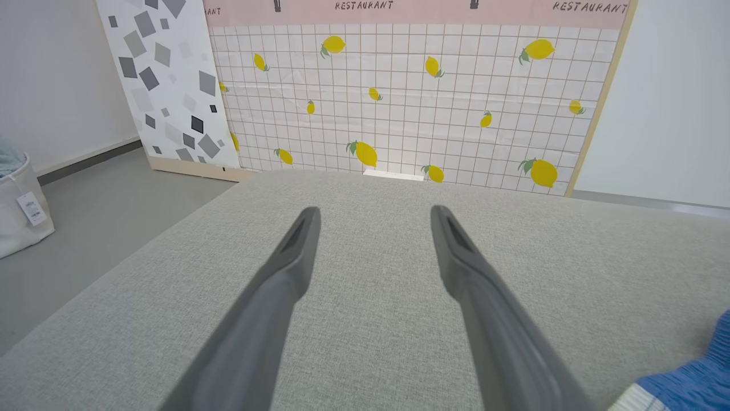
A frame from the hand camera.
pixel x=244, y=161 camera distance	1.191 m
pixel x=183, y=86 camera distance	1.090 m
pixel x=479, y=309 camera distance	0.069 m
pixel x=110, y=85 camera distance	1.484 m
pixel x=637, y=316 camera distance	0.225 m
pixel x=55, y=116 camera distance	1.287 m
